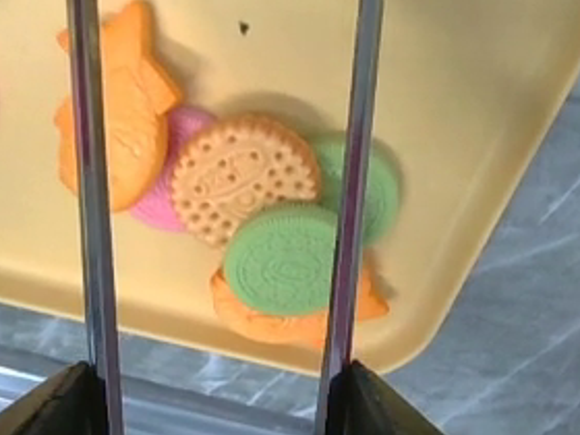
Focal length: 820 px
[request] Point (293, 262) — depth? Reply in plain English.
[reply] Looks like 26.2 cm.
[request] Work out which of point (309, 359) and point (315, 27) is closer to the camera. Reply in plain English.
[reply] point (315, 27)
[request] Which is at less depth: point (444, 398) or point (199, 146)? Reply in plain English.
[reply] Point (199, 146) is in front.
